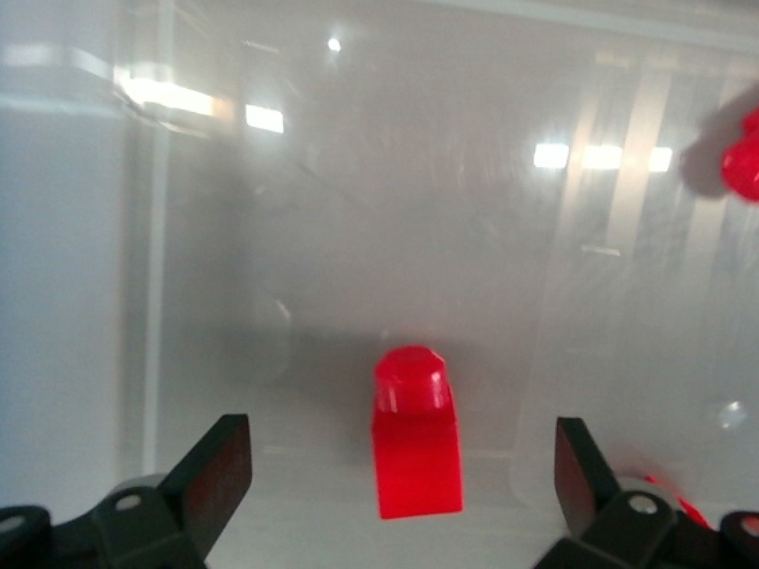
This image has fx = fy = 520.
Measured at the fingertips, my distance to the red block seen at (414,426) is 2.1 centimetres.
